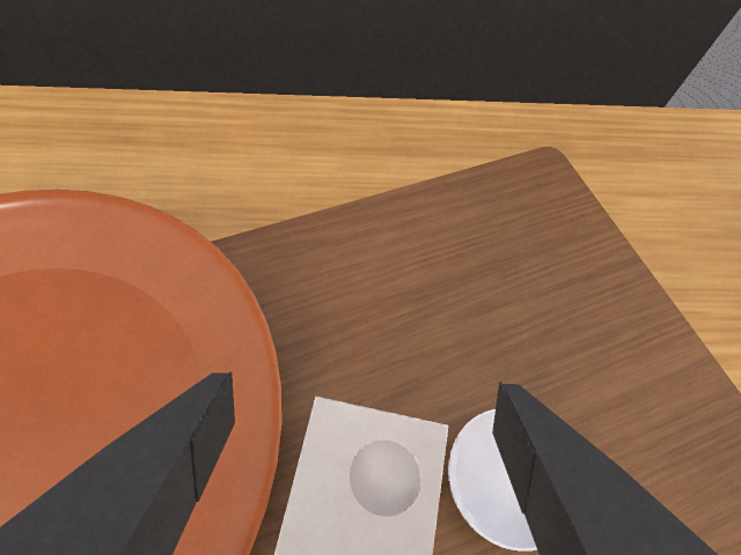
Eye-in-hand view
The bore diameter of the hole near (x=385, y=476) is 2.4 centimetres.
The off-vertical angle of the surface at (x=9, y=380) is 90 degrees.
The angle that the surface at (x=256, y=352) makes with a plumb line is 60 degrees.
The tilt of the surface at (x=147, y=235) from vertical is 64 degrees.
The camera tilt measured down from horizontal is 62 degrees.
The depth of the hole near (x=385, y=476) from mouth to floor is 0.4 centimetres.
